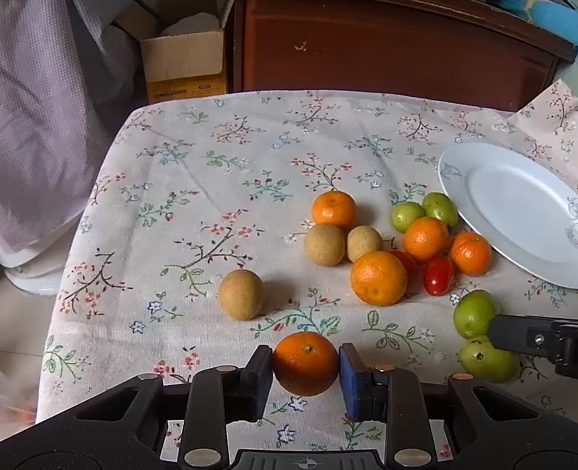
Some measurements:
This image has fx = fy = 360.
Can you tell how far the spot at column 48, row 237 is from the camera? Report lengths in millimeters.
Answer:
Depth: 496 millimeters.
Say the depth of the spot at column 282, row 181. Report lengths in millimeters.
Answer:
Close to 302 millimeters.
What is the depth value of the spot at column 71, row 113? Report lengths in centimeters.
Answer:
It's roughly 41.0 centimeters from the lens.
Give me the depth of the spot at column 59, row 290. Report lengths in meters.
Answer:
The spot at column 59, row 290 sits about 0.210 meters away.
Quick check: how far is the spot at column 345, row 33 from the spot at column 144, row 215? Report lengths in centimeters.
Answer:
Best guess: 29.3 centimeters.
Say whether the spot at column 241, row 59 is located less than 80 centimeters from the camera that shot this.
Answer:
Yep
